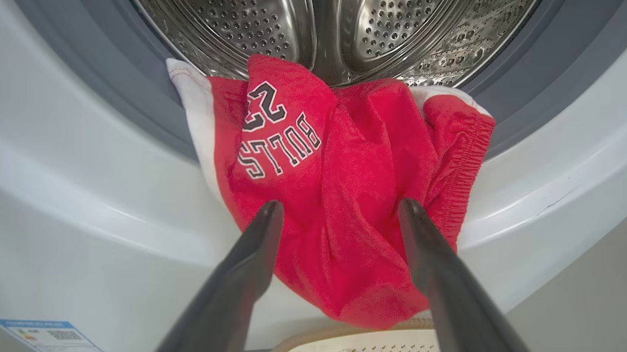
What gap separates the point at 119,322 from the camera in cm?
27.7

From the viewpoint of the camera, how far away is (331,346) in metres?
0.31

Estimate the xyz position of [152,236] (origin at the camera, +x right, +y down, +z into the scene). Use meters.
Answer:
(-0.114, 0.043, 0.220)

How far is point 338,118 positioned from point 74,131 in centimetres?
14.3

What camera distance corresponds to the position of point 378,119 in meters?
0.17

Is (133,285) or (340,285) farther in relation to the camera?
(133,285)

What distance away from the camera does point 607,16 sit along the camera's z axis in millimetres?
130

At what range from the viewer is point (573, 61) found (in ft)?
0.48

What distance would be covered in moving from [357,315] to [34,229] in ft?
0.67

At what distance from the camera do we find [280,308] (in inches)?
11.17

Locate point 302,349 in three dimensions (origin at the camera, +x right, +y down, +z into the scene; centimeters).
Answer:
(-1.0, 17.4, 30.3)

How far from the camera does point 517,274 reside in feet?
0.92

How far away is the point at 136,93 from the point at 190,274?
13.9cm

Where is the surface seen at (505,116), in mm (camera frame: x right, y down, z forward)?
(123, -38, 176)

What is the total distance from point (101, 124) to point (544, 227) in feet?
1.05

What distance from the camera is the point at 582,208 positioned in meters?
0.21

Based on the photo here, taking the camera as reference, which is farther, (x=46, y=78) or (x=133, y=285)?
(x=133, y=285)

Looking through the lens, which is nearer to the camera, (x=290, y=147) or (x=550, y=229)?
(x=290, y=147)

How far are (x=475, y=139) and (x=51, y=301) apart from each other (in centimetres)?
33.5

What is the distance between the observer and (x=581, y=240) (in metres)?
0.25
